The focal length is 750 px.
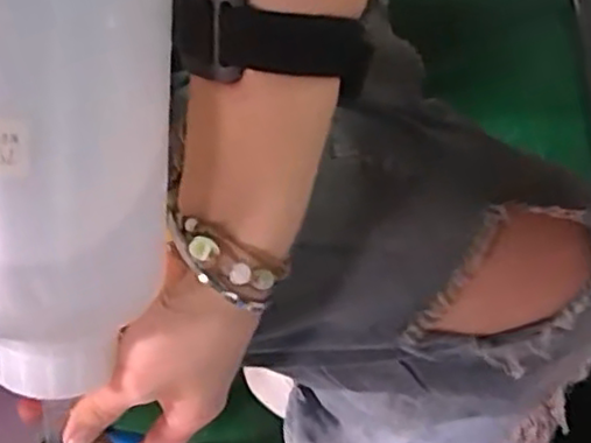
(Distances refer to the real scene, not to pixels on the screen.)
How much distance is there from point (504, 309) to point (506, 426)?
228mm

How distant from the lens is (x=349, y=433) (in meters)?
0.77

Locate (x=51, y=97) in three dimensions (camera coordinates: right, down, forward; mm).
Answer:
(-88, -44, 266)

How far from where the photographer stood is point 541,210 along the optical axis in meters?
0.38

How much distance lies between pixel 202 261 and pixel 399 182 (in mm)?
121

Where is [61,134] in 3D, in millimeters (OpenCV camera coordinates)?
(-86, -31, 269)

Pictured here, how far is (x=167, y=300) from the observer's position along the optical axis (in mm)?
298

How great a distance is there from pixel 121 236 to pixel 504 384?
0.25 m

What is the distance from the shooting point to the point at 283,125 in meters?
0.29

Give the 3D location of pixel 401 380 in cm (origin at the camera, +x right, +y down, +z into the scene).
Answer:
(5.9, 9.2, 43.6)

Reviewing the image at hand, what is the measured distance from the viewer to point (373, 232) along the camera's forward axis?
362 mm

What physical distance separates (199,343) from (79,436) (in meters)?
0.08

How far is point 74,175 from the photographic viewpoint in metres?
0.27

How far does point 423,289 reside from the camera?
1.210 feet

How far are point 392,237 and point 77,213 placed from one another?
0.15 meters

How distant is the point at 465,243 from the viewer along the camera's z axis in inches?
14.51

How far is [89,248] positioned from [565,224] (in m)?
0.23

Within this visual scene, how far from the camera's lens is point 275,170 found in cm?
29.1
